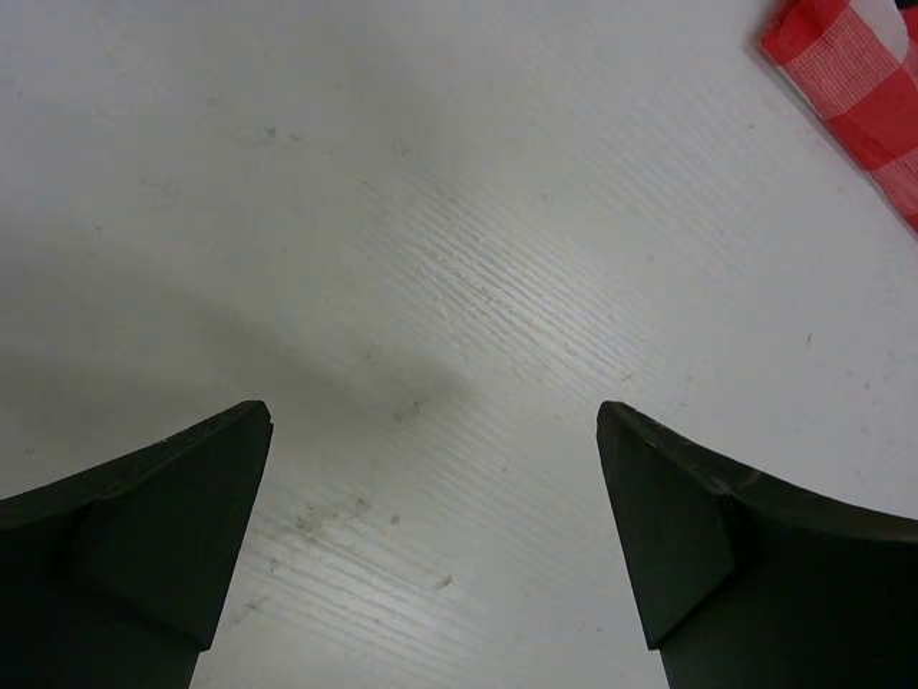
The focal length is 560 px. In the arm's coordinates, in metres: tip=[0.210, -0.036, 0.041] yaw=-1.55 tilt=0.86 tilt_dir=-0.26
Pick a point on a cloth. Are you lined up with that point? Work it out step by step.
Cloth: pixel (846, 50)
Spot straight below the gripper: (409, 392)
Error right in the picture ≈ 0.160 m
Error up in the picture ≈ 0.121 m
Picture right, in the arm's axes = (cos(yaw), sin(yaw)) = (cos(-1.55), sin(-1.55)) = (0.021, -1.000)
Picture up, in the arm's axes = (-sin(yaw), cos(yaw)) = (1.000, 0.021)
Move = error right * picture right + error up * picture up = 0.160 * (0.021, -1.000) + 0.121 * (1.000, 0.021) = (0.124, -0.157) m
Target = tip + move = (0.210, -0.036) + (0.124, -0.157) = (0.334, -0.193) m
Distance to move = sqrt(0.124^2 + (-0.157)^2) = 0.200 m
Lined up (within 0.02 m)? 0.200 >= 0.02, so no
